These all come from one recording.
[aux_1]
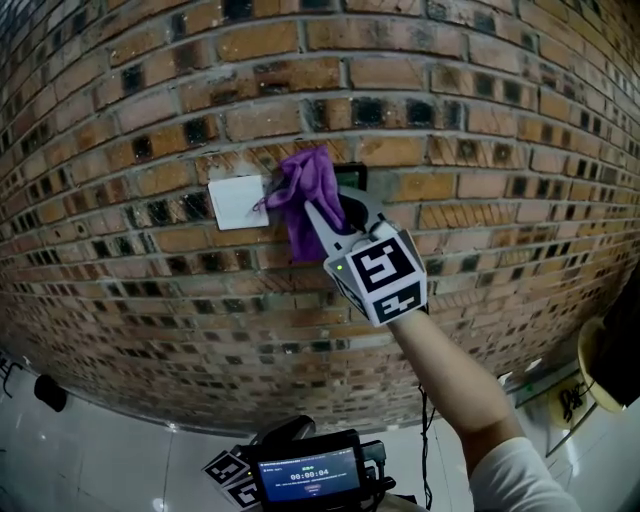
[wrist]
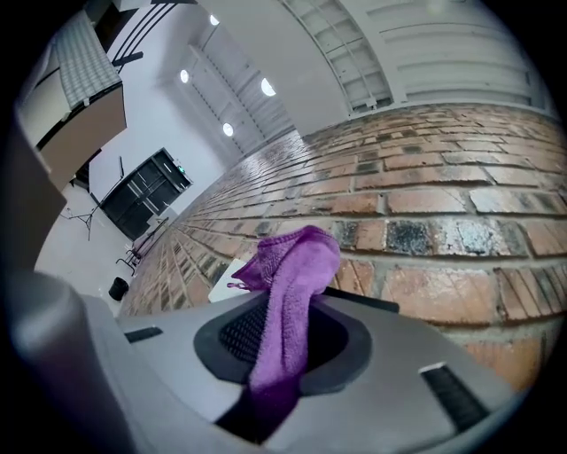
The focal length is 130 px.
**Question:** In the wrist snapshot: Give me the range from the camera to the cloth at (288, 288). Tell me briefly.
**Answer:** Approximately 8.9 cm.

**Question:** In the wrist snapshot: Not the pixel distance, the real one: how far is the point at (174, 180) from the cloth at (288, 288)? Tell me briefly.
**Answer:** Around 590.6 cm.

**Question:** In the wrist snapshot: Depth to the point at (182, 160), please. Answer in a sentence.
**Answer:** The point at (182, 160) sits about 408.1 cm away.

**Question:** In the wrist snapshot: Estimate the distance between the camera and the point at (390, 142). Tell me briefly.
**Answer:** Close to 26.3 cm.

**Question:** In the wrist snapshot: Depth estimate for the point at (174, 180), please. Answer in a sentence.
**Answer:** It's 400.5 cm away.

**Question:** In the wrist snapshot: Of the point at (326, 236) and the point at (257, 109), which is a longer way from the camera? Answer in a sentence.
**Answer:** I think the point at (257, 109).

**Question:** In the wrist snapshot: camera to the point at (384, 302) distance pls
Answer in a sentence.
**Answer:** The point at (384, 302) sits about 9.3 cm away.

